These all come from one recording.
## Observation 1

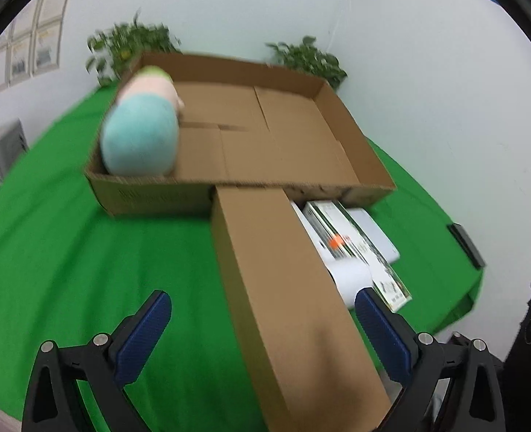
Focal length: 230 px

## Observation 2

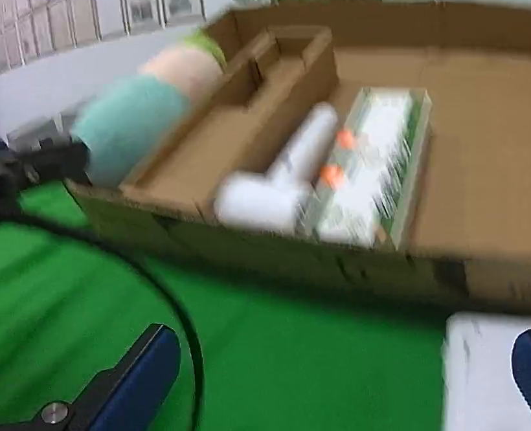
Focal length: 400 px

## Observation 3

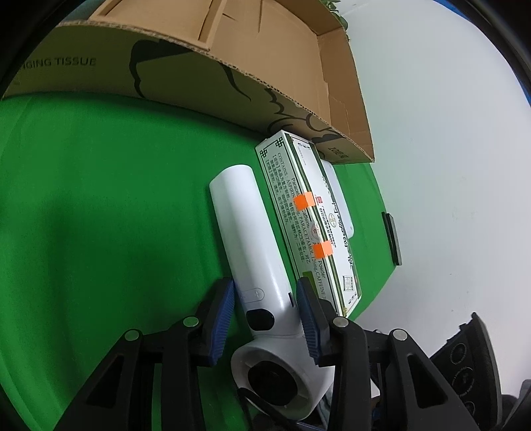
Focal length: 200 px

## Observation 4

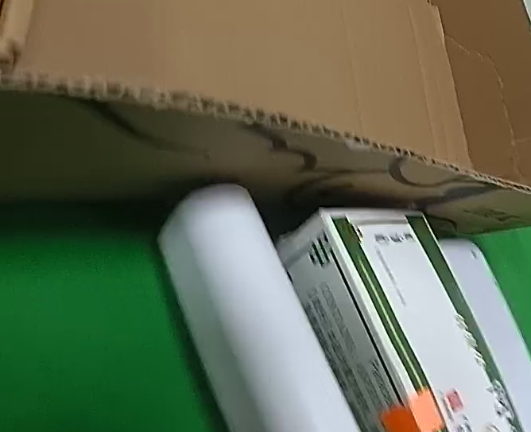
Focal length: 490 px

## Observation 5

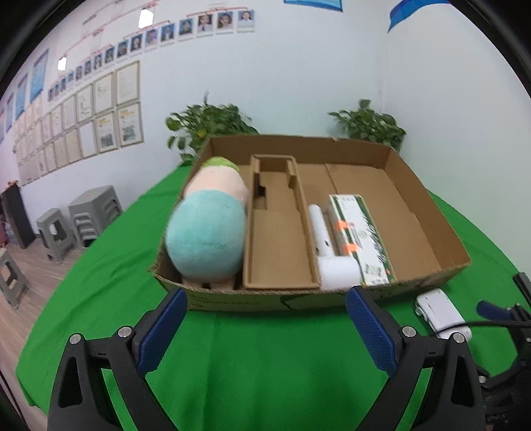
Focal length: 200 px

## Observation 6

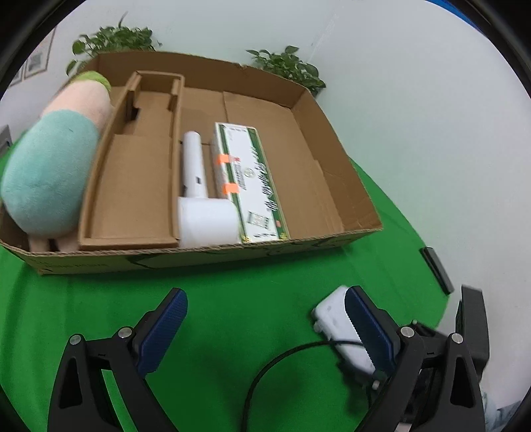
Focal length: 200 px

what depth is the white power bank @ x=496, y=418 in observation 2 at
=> 5.5 inches
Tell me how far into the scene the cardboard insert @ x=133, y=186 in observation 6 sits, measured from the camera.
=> 5.6 inches
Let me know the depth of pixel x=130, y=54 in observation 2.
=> 70.3 inches
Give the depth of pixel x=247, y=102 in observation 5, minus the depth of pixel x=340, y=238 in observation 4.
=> 36.3 inches
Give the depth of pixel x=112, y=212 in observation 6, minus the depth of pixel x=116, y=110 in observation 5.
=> -34.8 inches
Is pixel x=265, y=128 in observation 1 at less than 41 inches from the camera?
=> yes
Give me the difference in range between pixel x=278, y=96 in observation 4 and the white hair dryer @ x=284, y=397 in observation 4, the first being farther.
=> 3.2 inches
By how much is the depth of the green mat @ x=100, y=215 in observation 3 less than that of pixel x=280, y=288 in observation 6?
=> 5.4 inches
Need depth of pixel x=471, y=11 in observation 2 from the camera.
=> 14.6 inches
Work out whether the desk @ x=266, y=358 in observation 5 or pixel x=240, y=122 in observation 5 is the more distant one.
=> pixel x=240, y=122 in observation 5
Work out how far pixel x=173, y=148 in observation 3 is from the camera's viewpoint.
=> 5.2 inches
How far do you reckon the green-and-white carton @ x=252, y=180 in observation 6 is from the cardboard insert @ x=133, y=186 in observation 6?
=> 5.1 inches
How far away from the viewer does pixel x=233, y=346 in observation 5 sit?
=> 8.0 inches
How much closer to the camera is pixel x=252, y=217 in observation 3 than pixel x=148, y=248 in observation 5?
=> 9.9 inches
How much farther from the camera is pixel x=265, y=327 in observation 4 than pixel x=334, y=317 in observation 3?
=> 1.4 inches
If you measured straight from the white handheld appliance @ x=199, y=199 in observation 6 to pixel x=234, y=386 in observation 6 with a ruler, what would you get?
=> 6.5 inches
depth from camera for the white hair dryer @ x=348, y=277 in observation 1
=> 7.6 inches
